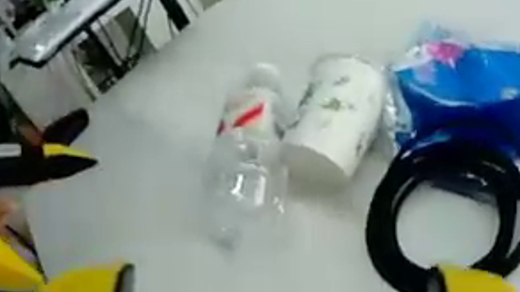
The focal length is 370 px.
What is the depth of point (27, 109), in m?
1.550
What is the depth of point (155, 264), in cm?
27.2
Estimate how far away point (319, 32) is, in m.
0.462
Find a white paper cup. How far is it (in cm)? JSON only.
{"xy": [328, 139], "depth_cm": 23.7}
